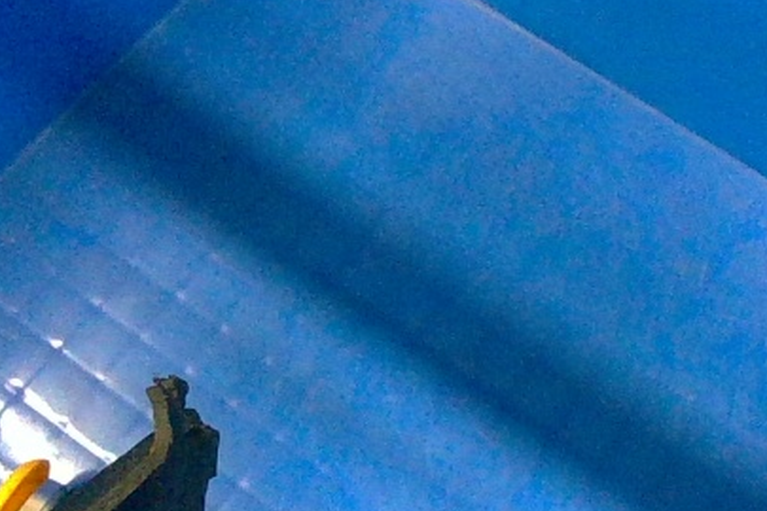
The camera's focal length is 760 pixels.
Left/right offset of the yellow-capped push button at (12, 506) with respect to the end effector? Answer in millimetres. Left: 144 millimetres.
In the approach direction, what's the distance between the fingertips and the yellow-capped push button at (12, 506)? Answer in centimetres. Approx. 8.2 centimetres.
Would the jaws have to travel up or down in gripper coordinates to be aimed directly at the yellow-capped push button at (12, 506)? Down.
